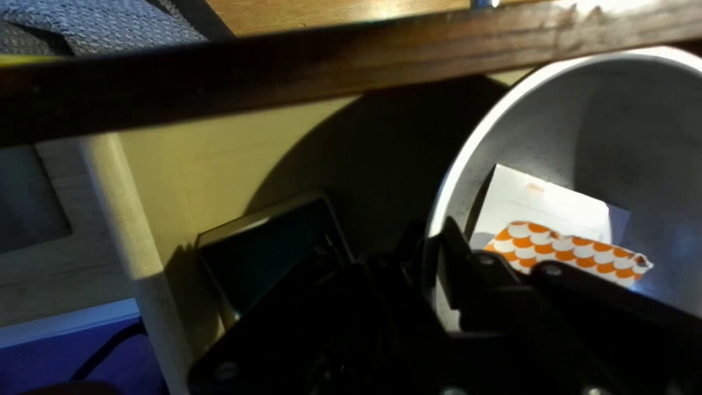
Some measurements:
1. The surface at column 449, row 338 is how far from the camera in cm? Roughly is fine. Say it as you would aloud.
Nine centimetres.
2. The bowl @ column 630, row 126 is how far from the camera in cm? Roughly is fine. Say it as you would aloud.
Nineteen centimetres.
3. The surface at column 355, row 142 is how far from the camera in cm? Roughly is fine. Say it as you would aloud.
Twenty-two centimetres.
